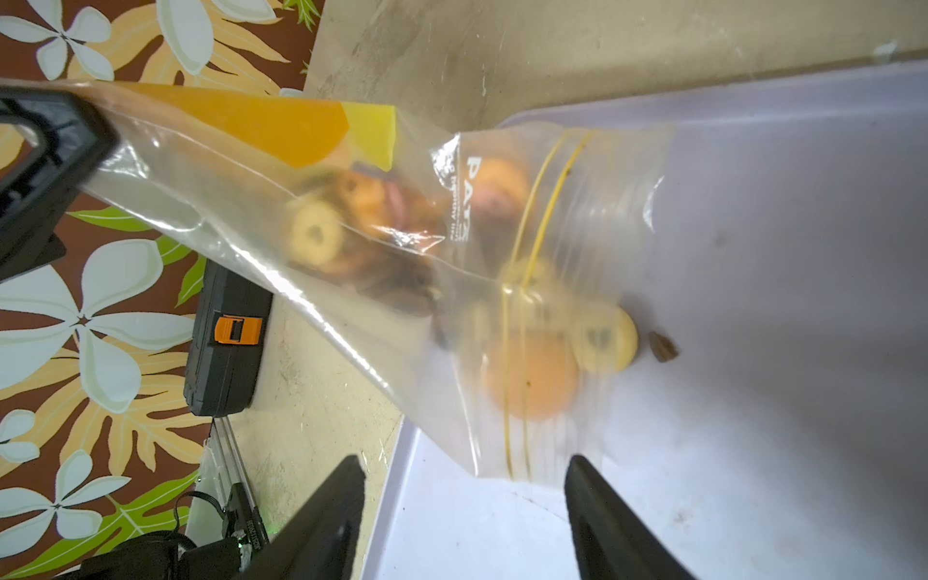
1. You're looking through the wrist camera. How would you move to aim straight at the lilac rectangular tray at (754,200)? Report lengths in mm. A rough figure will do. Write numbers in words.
right by one hundred eleven millimetres; up by sixty millimetres
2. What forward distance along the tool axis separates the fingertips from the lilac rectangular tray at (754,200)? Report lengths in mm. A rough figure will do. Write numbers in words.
sixty-four millimetres
